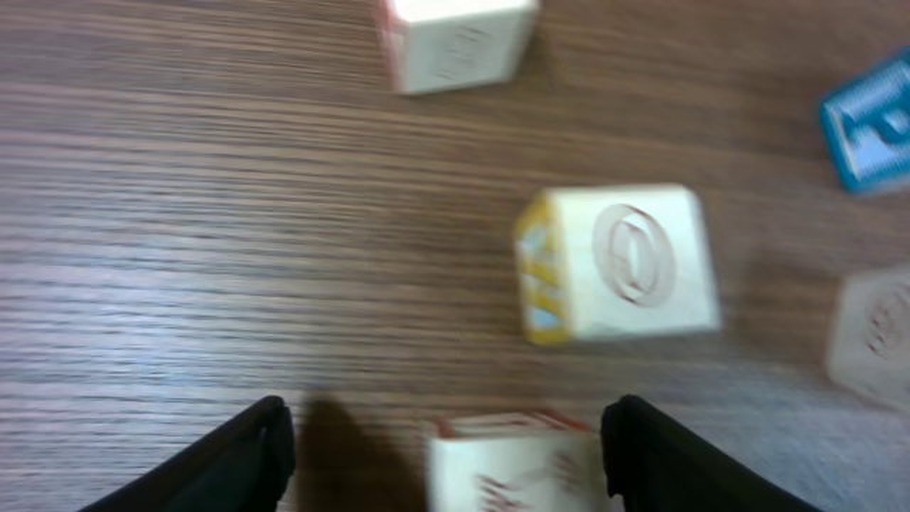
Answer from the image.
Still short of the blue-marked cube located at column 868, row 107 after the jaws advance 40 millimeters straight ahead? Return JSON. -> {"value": true}
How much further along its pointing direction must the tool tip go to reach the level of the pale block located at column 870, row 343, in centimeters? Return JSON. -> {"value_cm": 3.2}
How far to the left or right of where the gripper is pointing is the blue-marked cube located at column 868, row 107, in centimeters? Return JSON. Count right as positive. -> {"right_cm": 11.0}
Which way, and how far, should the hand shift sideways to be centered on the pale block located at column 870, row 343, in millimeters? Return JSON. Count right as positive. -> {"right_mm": 115}
